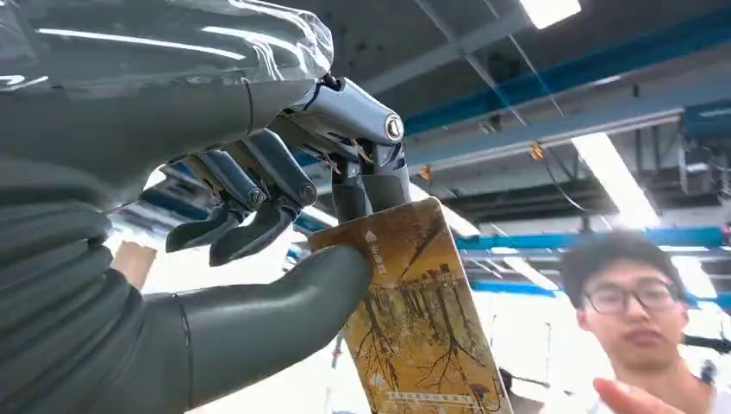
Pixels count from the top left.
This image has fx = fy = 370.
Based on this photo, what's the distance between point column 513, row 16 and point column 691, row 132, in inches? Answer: 38.2 in.
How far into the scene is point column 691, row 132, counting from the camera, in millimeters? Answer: 1455 mm.
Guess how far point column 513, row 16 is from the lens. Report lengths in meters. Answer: 1.878 m.
